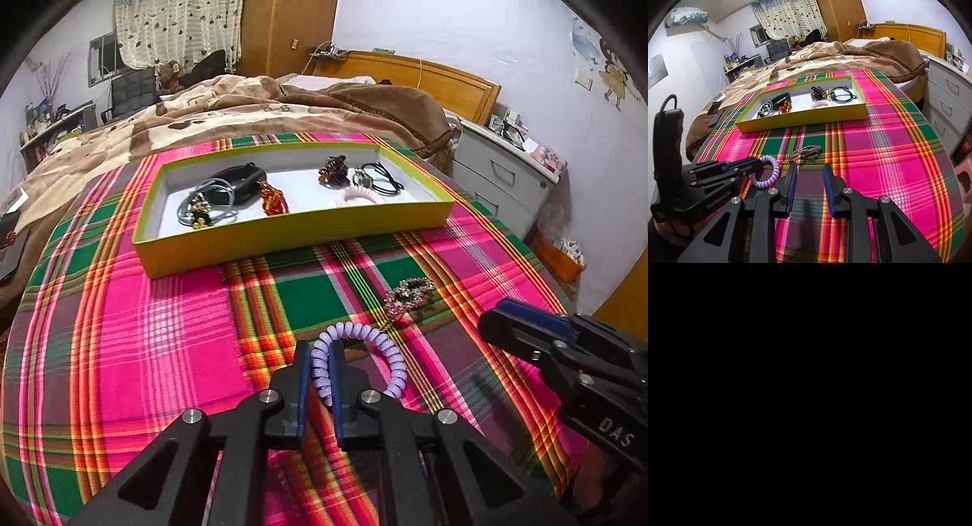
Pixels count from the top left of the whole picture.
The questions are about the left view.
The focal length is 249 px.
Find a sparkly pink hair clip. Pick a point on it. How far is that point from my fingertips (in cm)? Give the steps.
Where the fingertips would meet: at (320, 347), depth ≈ 13.1 cm
Sparkly pink hair clip: at (407, 295), depth ≈ 16.2 cm
Forward = object depth − fingertip depth = 16.2 − 13.1 = 3.1 cm
Right of the fingertips ≈ 5.9 cm
Down from the fingertips ≈ -2.6 cm
Straight-line distance = √(forward² + right² + down²) = √(3.1² + 5.9² + (-2.6)²) = 7.2 cm
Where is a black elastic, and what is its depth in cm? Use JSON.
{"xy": [380, 181], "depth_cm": 28.3}
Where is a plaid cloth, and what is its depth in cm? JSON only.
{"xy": [162, 323], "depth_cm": 13.1}
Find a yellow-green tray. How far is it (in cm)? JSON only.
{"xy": [283, 234], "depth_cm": 17.1}
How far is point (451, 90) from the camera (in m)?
0.85
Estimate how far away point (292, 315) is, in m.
0.15
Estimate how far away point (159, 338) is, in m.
0.12
